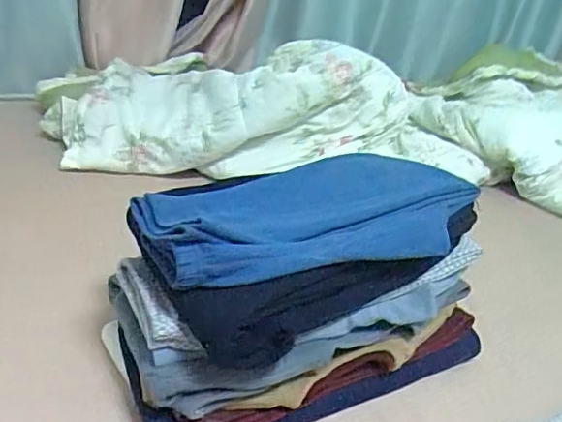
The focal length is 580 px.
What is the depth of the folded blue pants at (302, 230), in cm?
61.7
